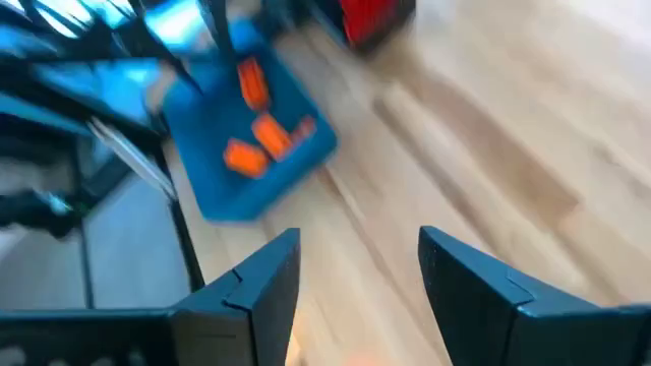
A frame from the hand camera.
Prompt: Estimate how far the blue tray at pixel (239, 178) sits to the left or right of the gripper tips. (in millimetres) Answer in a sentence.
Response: For the fingers to line up with the blue tray at pixel (239, 178), the hand should shift 140 mm to the left.

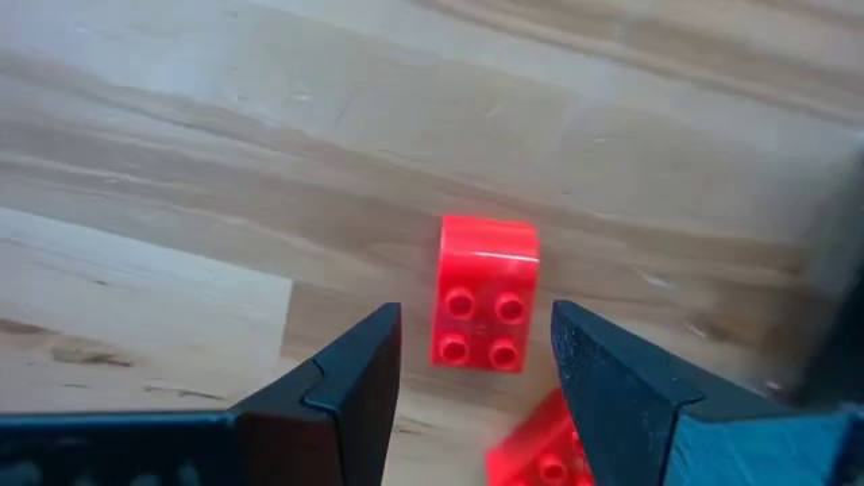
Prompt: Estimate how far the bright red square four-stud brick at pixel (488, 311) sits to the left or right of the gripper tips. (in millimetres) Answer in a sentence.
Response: For the fingers to line up with the bright red square four-stud brick at pixel (488, 311), the hand should shift 5 mm to the right.

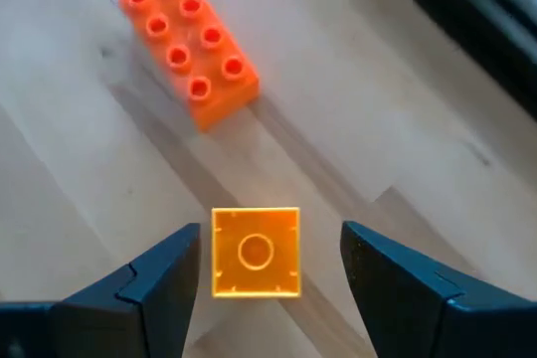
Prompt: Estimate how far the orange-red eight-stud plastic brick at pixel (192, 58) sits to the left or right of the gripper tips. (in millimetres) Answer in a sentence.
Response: For the fingers to line up with the orange-red eight-stud plastic brick at pixel (192, 58), the hand should shift 32 mm to the left.

